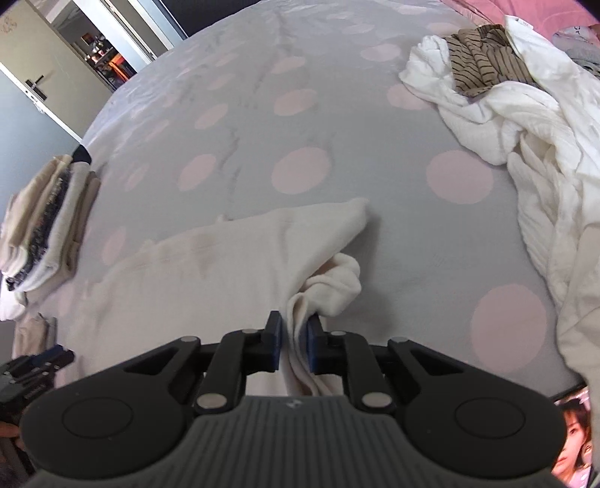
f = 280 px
Depth to the cream garment at (210, 278), please.
1: 18.4 cm
2: 28.9 cm
Answer: 2
Depth to the point at (276, 111), please.
1: 82.5 cm
2: 173.5 cm
3: 18.7 cm
4: 39.3 cm
Answer: 4
Depth to the point at (79, 336), please.
1: 59.2 cm
2: 34.0 cm
Answer: 2
Depth to the point at (78, 102), please.
1: 152.6 cm
2: 79.8 cm
Answer: 1
Depth to the point at (199, 91), please.
1: 106.2 cm
2: 55.7 cm
Answer: 2
